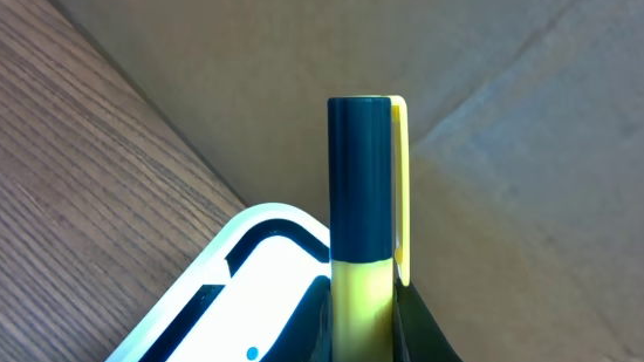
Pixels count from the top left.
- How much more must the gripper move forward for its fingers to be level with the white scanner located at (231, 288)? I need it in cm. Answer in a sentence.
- The forward distance from the fingertips along the tool axis to the white scanner located at (231, 288) is 2.4 centimeters.
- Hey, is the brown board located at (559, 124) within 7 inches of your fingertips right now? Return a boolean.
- true
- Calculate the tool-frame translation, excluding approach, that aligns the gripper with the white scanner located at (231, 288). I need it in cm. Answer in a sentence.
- To line the gripper up with the white scanner located at (231, 288) in its own frame, it should move 4.5 centimeters to the left and 2.1 centimeters down.
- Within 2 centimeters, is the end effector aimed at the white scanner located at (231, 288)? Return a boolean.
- false
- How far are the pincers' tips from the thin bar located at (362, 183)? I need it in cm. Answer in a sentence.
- Measured from the fingertips, the thin bar located at (362, 183) is 3.6 centimeters away.
